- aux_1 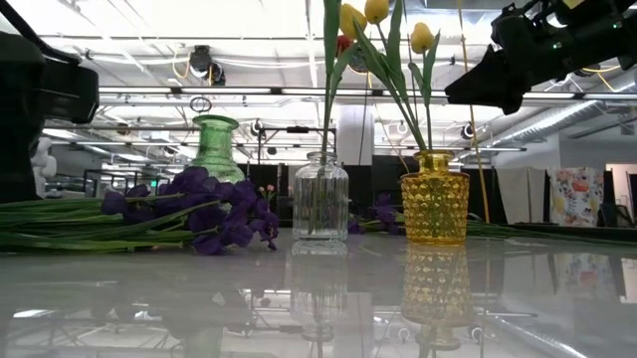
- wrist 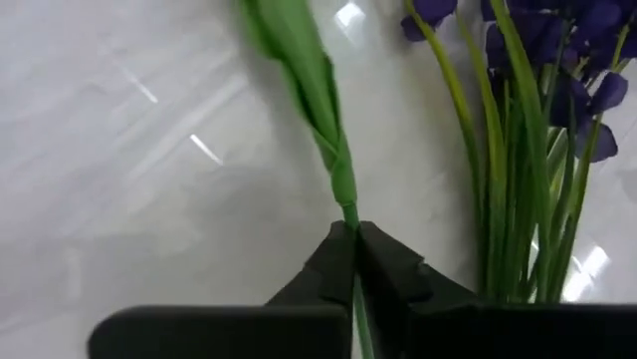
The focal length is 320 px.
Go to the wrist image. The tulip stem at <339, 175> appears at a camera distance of 10.5 centimetres.
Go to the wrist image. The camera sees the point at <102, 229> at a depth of 10.7 centimetres.
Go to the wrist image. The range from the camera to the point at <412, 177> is 14.0 centimetres.
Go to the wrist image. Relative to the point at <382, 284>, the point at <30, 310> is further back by 2.8 centimetres.
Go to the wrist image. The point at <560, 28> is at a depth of 10.9 centimetres.
